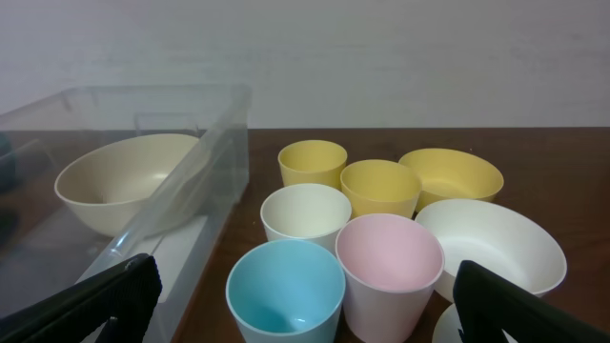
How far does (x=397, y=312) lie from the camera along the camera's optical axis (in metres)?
0.20

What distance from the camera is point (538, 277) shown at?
0.27 metres

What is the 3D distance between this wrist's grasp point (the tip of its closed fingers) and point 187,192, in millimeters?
176

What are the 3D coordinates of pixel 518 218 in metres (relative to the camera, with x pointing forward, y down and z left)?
(0.297, 0.047, -0.210)

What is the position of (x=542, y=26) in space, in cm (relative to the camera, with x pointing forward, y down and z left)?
(50.0, -23.5, -39.3)

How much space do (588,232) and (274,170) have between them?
0.40 meters

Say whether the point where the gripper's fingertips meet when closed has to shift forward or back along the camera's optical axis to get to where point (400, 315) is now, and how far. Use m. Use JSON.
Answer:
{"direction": "forward", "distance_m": 0.110}

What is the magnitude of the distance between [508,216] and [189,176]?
0.988 feet

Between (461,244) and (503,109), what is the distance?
0.38m

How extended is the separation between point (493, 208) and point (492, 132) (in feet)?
1.05

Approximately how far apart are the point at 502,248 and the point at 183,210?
0.31 meters

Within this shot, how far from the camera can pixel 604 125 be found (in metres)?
0.57

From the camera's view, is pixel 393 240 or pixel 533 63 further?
pixel 533 63

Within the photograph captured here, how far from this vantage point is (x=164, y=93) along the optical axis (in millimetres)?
424

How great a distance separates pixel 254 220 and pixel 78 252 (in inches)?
7.73

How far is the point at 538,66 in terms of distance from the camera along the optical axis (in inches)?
20.88

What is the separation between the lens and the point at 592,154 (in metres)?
0.49

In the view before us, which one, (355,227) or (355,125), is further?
(355,125)

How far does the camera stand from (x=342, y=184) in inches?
11.49

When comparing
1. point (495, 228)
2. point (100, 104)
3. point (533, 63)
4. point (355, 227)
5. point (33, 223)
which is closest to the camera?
point (355, 227)

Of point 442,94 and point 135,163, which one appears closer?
point 135,163

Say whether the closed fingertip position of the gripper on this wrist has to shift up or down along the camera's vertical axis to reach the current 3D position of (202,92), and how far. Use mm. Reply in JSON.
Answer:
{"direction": "up", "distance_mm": 140}

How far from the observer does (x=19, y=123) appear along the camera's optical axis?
0.36 m

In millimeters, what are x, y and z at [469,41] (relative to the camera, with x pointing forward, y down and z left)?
(520, -219, -284)

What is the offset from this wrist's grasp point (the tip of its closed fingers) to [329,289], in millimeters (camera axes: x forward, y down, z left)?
(126, 50, -20)

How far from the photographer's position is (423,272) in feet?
0.75

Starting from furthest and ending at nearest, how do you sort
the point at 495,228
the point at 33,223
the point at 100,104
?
the point at 100,104, the point at 33,223, the point at 495,228
